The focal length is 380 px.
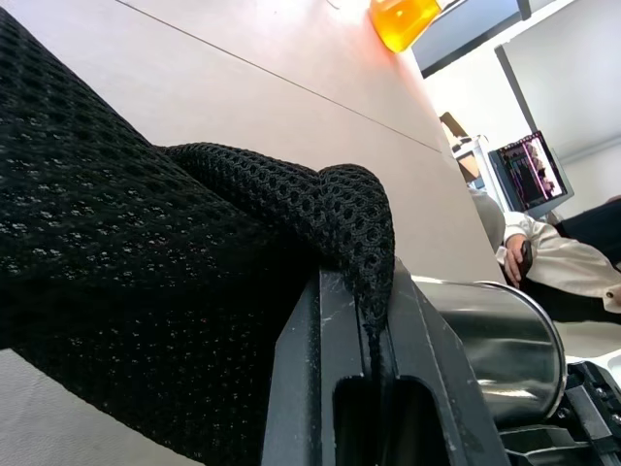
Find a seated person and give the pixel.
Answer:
(554, 257)

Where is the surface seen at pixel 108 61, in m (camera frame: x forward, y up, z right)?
(0.171, 0.078, -0.092)

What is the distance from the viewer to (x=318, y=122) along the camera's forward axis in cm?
32.0

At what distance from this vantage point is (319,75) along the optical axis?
0.36m

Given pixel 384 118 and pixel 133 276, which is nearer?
pixel 133 276

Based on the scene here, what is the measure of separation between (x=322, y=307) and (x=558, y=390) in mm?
103

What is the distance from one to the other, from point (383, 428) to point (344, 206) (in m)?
0.04

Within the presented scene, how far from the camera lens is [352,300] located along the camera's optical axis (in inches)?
2.63

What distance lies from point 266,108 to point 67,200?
0.22 meters

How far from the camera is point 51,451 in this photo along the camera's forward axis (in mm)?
104

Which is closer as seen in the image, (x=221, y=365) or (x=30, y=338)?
(x=30, y=338)

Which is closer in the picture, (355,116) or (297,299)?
(297,299)

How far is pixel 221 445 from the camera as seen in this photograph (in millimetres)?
84

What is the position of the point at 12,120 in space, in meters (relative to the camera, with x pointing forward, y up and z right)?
(0.063, 0.019, -0.050)

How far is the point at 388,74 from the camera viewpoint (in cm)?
56.3

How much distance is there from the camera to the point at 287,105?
0.956 ft

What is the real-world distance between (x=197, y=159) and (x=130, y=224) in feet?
0.12

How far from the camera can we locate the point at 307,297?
0.07 metres
